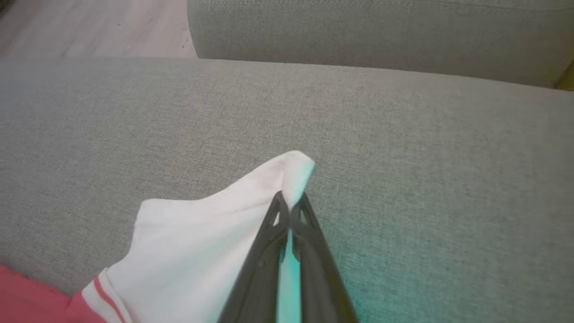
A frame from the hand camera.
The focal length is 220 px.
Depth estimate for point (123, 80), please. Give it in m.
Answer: About 0.227 m from the camera.
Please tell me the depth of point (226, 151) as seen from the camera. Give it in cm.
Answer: Somewhere near 16.3 cm.
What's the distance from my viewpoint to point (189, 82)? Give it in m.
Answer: About 0.207 m from the camera.
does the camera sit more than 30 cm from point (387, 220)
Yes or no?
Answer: no
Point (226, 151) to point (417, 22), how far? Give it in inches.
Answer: Just about 11.0 in.
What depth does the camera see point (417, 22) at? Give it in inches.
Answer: The depth is 10.1 in.
